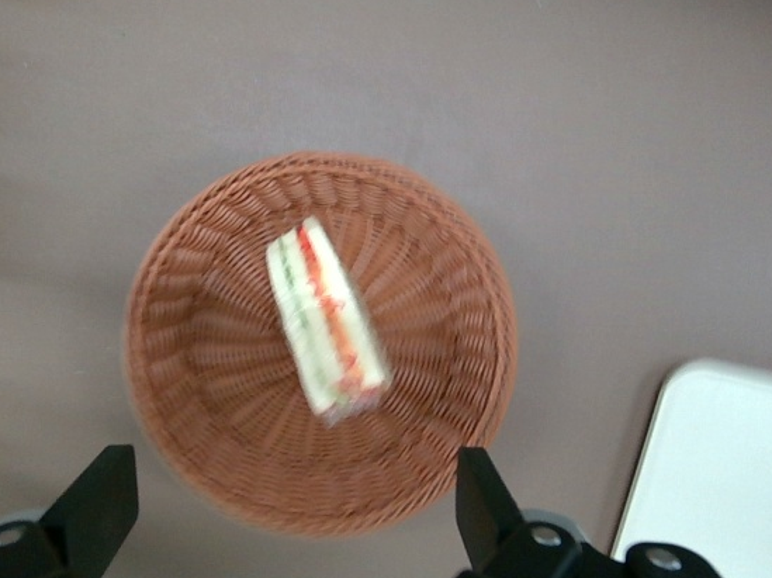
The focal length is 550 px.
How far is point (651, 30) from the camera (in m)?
0.437
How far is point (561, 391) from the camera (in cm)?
46.9
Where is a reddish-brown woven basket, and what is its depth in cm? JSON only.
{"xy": [222, 409], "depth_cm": 45.5}
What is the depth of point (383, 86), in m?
0.439
